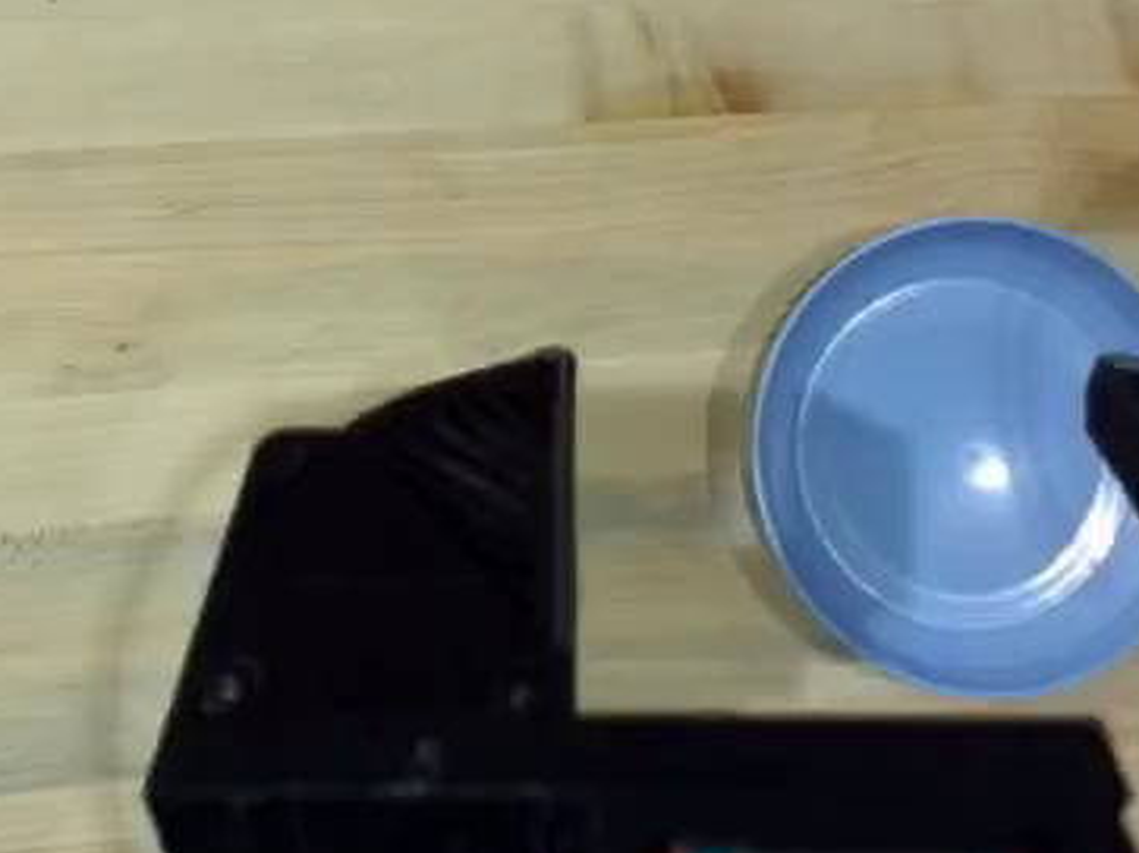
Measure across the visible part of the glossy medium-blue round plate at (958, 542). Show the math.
Real size ≈ 17.5 cm
Opposite edges: (958, 690), (970, 221)
Size in pixels = √((970 - 958)² + (690 - 221)²) = 469 px
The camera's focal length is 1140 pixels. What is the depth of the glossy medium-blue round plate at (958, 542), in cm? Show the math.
Depth = focal length · real size / size in pixels = 1140 · 17.5 / 469 = 42.5 cm
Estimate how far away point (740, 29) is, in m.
0.46
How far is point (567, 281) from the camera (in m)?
0.44
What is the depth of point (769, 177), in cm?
45.2
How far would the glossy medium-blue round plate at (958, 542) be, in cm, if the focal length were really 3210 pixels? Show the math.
Depth = focal length · real size / size in pixels = 3210 · 17.5 / 469 = 119.8 cm
